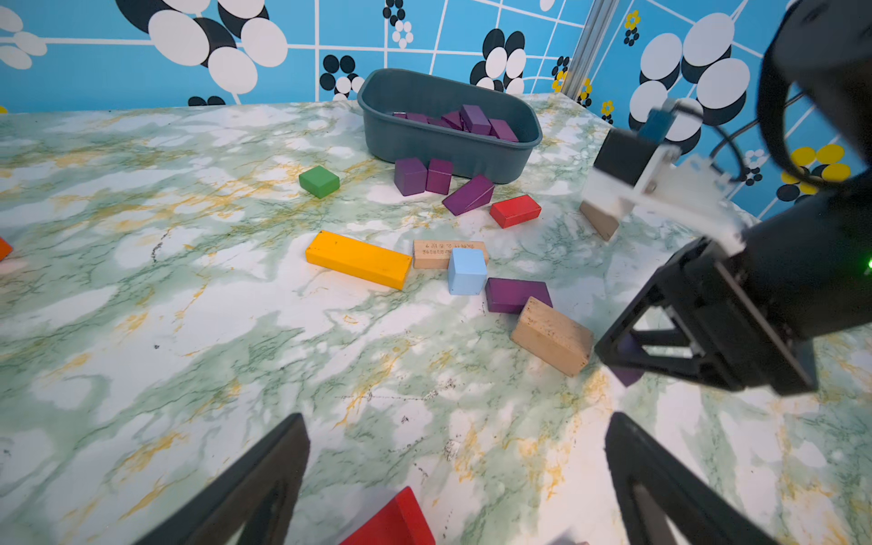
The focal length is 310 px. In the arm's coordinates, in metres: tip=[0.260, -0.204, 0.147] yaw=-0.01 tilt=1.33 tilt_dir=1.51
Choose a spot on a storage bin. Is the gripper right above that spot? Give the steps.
Storage bin: at (448, 146)
Spot straight below the gripper: (410, 515)
Error right in the image ≈ 0.011 m
Error up in the image ≈ 0.341 m
Image right, in the arm's axes = (cos(yaw), sin(yaw)) = (cos(-0.01), sin(-0.01)) = (1.000, -0.010)
Image up, in the arm's axes = (-sin(yaw), cos(yaw)) = (0.010, 1.000)
Move = error right * image right + error up * image up = 0.011 * (1.000, -0.010) + 0.341 * (0.010, 1.000) = (0.014, 0.341) m
Target = tip + move = (0.260, -0.204) + (0.014, 0.341) = (0.274, 0.137) m
Length of the move = sqrt(0.014^2 + 0.341^2) = 0.341 m
Lined up (within 0.02 m)? 0.341 >= 0.02, so no
